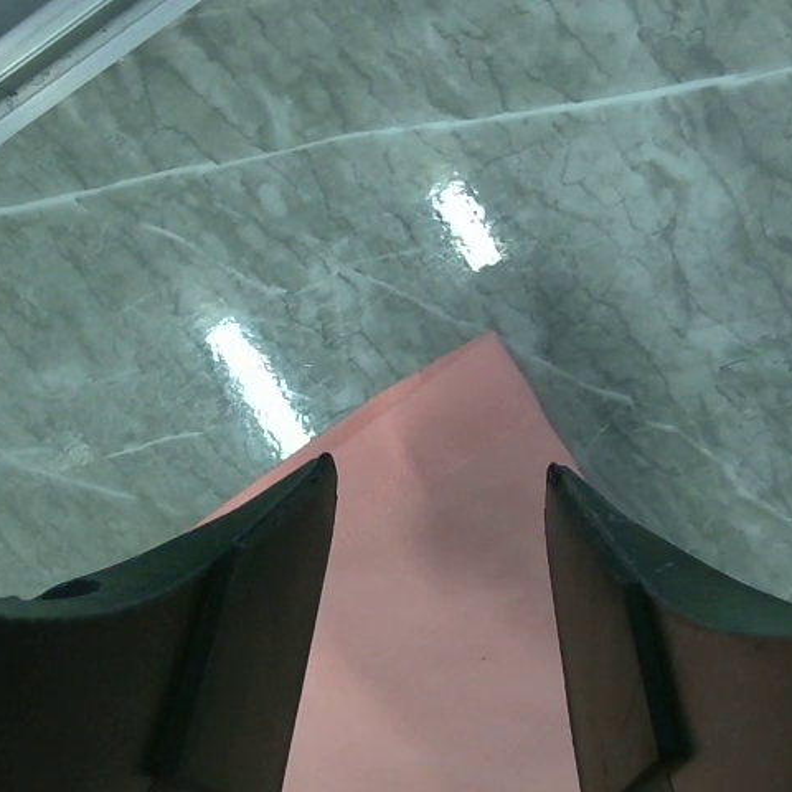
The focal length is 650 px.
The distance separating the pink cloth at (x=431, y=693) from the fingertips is 3.7in.
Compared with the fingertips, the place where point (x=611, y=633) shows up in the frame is lower.
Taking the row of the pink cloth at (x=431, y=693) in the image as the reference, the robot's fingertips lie above it.
